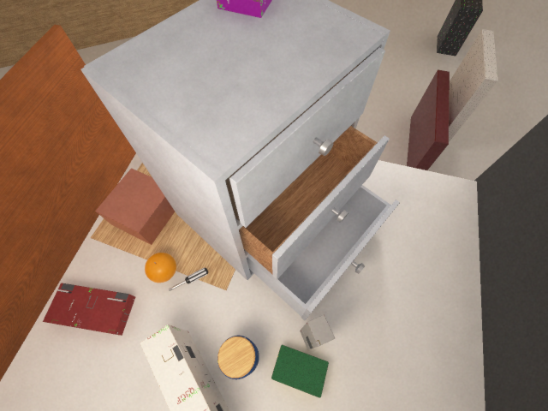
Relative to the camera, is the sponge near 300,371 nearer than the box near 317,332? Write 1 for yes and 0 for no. 0
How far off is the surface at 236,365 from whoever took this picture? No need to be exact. 594 mm
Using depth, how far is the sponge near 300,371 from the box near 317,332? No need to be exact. 175 mm
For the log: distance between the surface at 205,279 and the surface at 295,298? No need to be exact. 268 mm
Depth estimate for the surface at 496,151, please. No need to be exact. 2139 mm
